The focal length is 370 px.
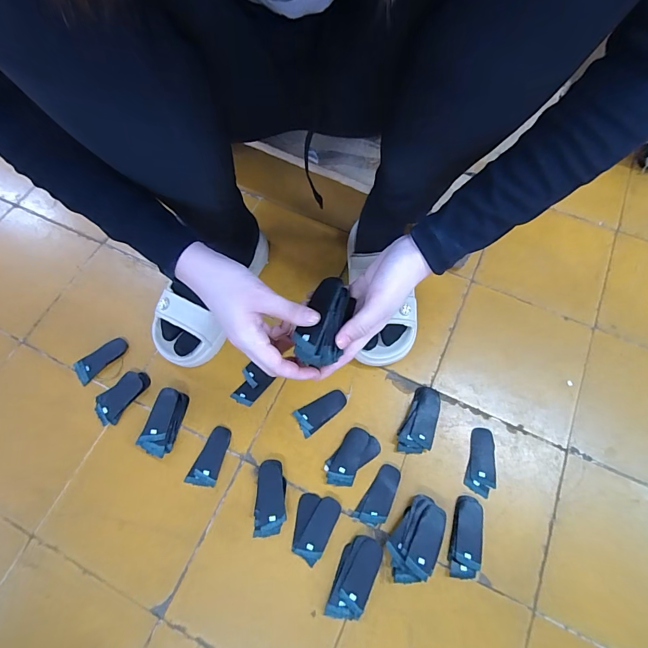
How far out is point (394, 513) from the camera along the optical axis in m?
0.48

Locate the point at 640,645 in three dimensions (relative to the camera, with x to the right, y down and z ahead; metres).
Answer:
(0.362, 0.367, 0.421)

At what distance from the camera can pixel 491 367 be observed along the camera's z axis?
555 mm

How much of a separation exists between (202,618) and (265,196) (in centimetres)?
62.8

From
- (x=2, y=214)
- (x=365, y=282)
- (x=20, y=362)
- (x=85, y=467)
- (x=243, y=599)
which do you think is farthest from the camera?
(x=2, y=214)

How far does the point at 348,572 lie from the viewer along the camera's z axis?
444mm

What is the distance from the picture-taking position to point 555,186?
0.29 m

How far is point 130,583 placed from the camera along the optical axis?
457 mm

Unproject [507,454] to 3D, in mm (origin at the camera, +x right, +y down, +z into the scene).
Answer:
(253, 180, 506)

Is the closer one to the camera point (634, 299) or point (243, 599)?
point (243, 599)

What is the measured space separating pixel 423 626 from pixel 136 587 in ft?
1.15

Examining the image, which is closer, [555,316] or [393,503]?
[393,503]

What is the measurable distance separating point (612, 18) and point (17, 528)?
0.77m

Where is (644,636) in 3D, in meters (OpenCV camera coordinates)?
(0.369, 0.359, 0.423)

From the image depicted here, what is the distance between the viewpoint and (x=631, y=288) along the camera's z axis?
1.927 ft

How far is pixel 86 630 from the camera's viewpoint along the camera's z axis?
1.432 ft

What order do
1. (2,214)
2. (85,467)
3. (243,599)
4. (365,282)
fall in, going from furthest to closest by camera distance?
(2,214)
(85,467)
(243,599)
(365,282)

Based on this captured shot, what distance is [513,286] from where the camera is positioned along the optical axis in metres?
0.60

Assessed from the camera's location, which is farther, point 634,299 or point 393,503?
point 634,299

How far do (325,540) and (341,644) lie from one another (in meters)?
0.11

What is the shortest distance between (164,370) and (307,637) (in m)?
0.39

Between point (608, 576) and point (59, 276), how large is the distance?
2.902 ft

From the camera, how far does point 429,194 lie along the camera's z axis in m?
0.42
